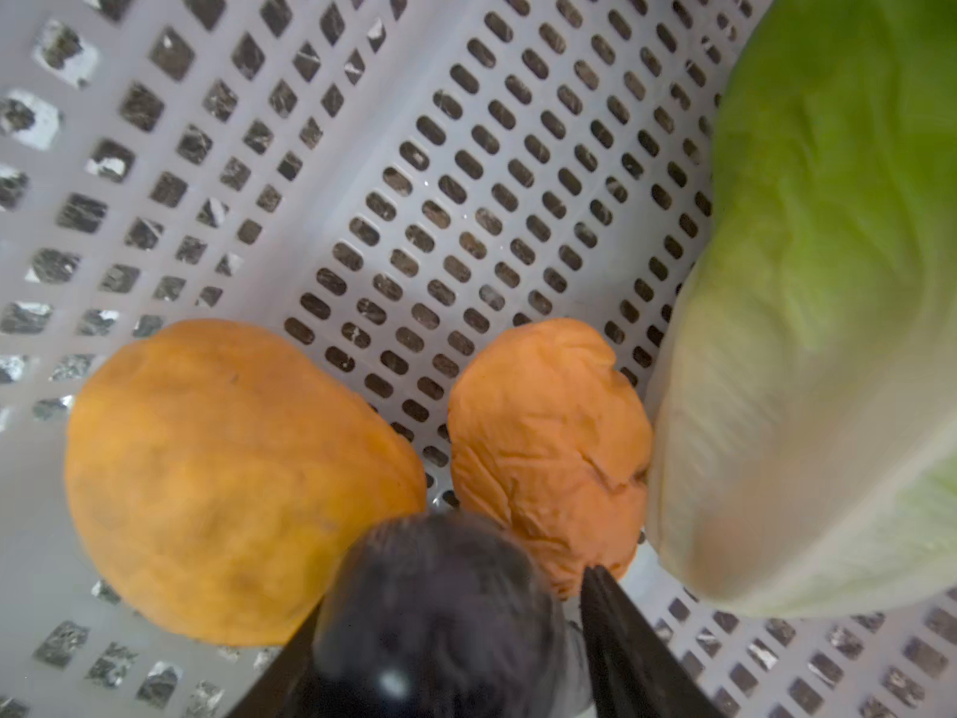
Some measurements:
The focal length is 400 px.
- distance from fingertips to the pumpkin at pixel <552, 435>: 4.0 cm
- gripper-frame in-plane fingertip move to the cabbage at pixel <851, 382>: right: 8.2 cm, then up: 4.5 cm
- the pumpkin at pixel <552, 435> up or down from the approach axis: up
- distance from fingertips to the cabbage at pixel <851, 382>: 9.4 cm
